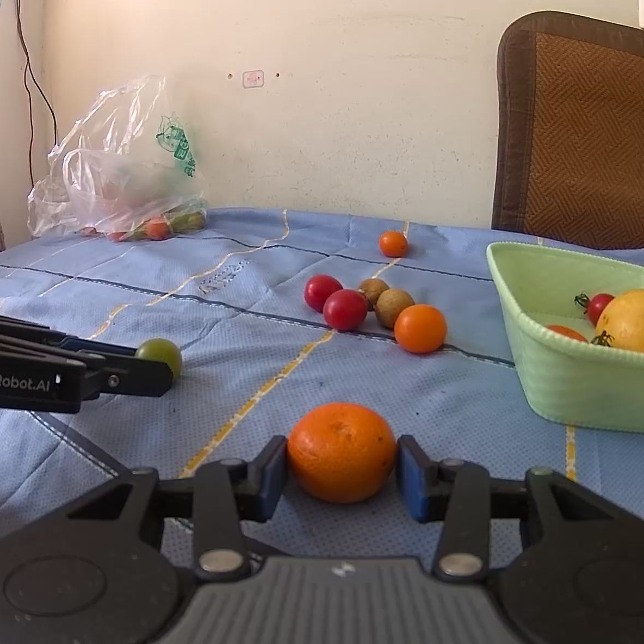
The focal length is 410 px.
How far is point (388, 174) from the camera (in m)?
0.462
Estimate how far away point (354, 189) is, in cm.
48.8
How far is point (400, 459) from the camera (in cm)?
12.6
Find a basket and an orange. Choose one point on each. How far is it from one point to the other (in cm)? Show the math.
Basket: at (621, 397), depth ≈ 15.8 cm
Orange: at (342, 452), depth ≈ 12.4 cm
Offset in the image plane ≈ 13.3 cm
Depth offset = 15.8 − 12.4 = 3.4 cm
Straight-line distance = √(offset in the image plane² + depth offset²) = √(13.3² + 3.4²) = 13.7 cm
